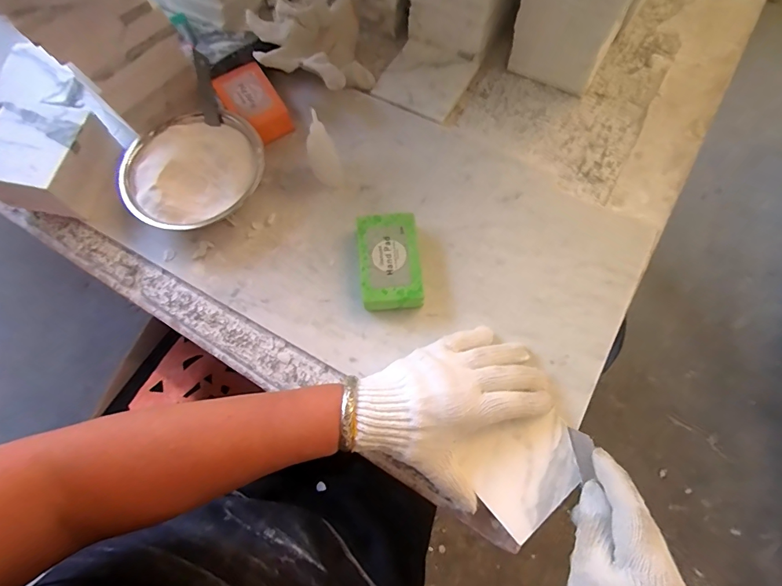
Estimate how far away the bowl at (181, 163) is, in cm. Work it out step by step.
Endpoints: (118, 170), (264, 170)
Real size ~ 16.1 cm
Apparent size = 264 - 118 = 146 px
Focal length ~ 400 px
Depth = focal length * real size / apparent size = 400 * 16.1 / 146 = 44.1 cm
